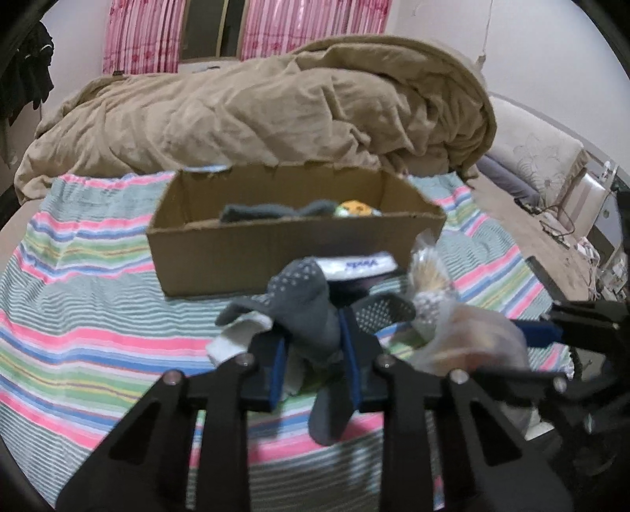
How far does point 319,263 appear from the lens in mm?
142

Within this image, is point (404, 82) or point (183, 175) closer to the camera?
point (183, 175)

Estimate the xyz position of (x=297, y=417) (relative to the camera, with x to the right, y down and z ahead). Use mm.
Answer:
(-9, 98, 121)

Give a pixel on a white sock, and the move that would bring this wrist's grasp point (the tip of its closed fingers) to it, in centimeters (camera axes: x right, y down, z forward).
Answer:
[236, 339], offset (-4.7, 1.8, 0.7)

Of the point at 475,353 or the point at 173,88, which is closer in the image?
the point at 475,353

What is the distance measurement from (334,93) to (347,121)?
6.0 centimetres

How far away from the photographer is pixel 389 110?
37.9 cm

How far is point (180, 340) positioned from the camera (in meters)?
0.147

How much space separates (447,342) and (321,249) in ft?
0.362

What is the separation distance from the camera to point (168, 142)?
0.324 m

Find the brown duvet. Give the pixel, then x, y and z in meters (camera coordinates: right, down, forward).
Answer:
(256, 110), at (-0.093, -0.235, 0.338)

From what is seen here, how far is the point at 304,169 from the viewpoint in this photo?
26.1 centimetres

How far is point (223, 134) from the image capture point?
1.114ft

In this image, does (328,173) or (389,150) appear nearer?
(328,173)

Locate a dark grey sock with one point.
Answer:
(268, 211)

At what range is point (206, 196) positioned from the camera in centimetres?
24.2

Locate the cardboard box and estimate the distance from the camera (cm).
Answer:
[276, 252], 16.9 cm

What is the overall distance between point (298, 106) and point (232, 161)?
0.467 feet

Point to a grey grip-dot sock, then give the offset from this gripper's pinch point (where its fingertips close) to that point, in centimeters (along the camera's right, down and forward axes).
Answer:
(307, 311), offset (-0.2, -1.1, -3.3)

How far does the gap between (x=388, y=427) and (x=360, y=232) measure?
14.2 centimetres

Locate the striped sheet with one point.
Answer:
[79,307]

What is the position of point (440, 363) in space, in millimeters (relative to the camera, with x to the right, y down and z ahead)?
(59, 51, 93)

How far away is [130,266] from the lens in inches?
7.96
